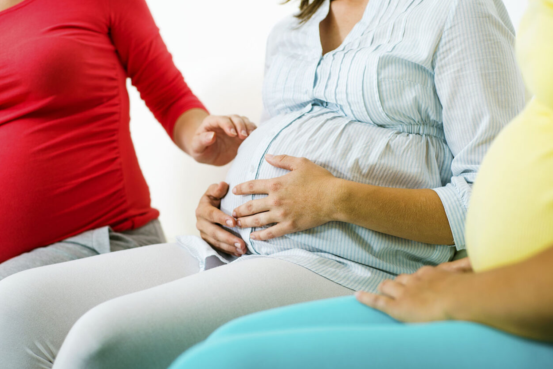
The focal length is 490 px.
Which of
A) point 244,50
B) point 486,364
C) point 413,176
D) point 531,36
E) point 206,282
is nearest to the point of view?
point 486,364

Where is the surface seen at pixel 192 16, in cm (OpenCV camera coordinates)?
(-29, -59, 174)

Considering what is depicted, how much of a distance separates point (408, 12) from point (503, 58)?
0.20 metres

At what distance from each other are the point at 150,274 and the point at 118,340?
12.2 inches

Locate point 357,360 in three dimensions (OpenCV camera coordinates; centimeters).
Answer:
(7, 16, 44)

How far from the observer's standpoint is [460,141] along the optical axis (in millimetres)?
857

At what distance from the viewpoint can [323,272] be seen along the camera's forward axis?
775 millimetres

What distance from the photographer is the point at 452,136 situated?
0.87 meters

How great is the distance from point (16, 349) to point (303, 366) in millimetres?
544

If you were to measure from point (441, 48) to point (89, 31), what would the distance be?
822 millimetres

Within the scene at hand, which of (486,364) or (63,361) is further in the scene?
(63,361)

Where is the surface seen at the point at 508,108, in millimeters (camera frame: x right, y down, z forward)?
(387, -126, 840)

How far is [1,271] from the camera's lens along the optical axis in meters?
0.99

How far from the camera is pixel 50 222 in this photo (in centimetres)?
108

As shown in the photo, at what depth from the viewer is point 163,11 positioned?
1.80 metres

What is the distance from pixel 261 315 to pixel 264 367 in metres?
0.12

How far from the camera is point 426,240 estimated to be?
2.69ft

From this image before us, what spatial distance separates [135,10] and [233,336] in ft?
3.54

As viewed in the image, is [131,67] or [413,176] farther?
[131,67]

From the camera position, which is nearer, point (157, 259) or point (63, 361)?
point (63, 361)

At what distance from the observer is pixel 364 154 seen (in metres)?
0.88

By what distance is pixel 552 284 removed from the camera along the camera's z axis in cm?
42

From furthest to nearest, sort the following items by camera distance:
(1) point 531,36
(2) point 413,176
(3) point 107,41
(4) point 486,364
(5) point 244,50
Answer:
(5) point 244,50 > (3) point 107,41 > (2) point 413,176 > (1) point 531,36 > (4) point 486,364
